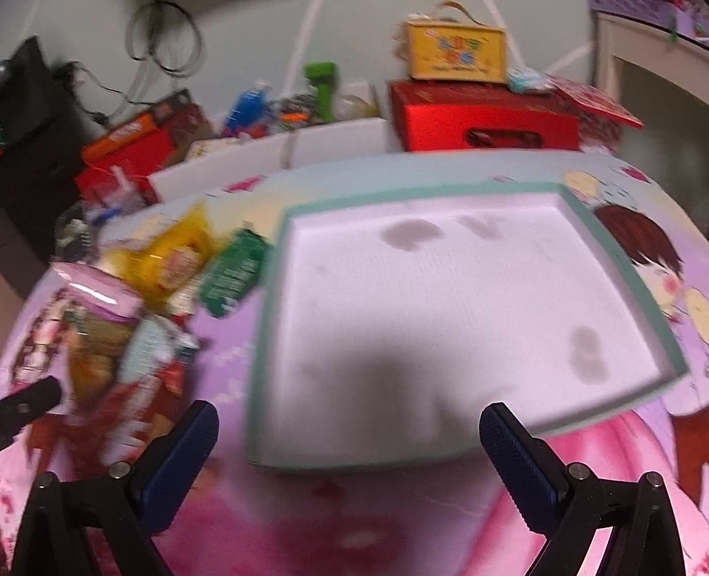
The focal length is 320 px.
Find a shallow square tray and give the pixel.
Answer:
[618,268]

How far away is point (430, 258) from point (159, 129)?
612 mm

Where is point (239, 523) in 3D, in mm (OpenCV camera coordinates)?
(-67, 137, 138)

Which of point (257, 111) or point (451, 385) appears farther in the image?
point (257, 111)

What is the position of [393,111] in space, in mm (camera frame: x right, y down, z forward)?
(81, -366, 576)

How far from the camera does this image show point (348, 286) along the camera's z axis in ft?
0.816

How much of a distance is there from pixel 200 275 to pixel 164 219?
208 millimetres

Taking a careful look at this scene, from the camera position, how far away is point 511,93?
1.607 ft

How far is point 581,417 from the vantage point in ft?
0.482

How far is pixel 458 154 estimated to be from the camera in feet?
1.286

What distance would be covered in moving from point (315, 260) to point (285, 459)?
6.63 inches

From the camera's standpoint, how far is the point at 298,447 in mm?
169

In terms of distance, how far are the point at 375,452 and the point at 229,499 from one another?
0.096m

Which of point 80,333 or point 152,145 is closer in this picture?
point 80,333

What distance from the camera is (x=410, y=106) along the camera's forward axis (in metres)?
0.433

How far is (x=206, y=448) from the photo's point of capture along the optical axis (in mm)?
85

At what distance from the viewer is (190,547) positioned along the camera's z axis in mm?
125

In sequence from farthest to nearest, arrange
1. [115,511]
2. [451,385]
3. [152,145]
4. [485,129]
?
[152,145]
[485,129]
[451,385]
[115,511]
